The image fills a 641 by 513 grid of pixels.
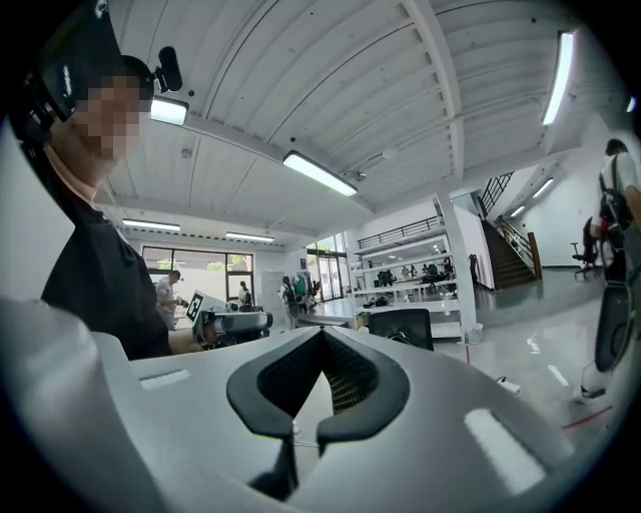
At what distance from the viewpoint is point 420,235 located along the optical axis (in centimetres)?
239.4

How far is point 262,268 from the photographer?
5.15 m

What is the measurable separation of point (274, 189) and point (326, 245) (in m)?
3.85

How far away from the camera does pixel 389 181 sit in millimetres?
2471

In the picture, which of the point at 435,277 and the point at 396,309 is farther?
the point at 396,309

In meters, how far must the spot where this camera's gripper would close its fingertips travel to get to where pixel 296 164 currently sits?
1.69

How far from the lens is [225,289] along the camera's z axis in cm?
431.8

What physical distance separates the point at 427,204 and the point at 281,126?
8.34 m

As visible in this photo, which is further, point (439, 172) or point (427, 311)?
point (439, 172)

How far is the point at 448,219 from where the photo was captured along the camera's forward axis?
7.238 feet

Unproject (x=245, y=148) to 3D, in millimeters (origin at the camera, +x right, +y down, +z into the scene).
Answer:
(-774, -1049, 1268)

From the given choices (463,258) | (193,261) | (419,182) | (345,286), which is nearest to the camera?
(463,258)

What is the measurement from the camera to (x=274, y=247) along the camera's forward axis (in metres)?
5.62

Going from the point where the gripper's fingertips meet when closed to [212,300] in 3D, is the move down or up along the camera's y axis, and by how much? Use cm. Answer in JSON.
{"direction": "down", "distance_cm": 5.0}

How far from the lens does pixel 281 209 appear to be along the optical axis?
10.097 ft

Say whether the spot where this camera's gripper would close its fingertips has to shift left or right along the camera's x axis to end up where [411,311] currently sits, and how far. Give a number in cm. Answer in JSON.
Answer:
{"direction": "right", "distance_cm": 70.3}

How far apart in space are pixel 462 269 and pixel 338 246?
452.0cm

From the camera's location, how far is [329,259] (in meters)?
6.21

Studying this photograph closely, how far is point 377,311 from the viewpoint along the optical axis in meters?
2.63

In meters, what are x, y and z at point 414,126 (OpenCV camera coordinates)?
(1.106, -1.504, 1.336)

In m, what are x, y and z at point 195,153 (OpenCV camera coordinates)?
(-1.525, -1.187, 1.315)

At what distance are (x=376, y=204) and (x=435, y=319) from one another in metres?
2.90

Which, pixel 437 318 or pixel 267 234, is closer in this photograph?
pixel 437 318

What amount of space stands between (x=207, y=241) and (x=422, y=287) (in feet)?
17.92

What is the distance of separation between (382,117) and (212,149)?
196.8 centimetres

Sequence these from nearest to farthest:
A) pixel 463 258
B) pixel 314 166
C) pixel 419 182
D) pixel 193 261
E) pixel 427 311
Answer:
1. pixel 427 311
2. pixel 314 166
3. pixel 463 258
4. pixel 419 182
5. pixel 193 261

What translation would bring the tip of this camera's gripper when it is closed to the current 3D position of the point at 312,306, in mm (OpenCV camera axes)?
(-347, 2068, 5609)
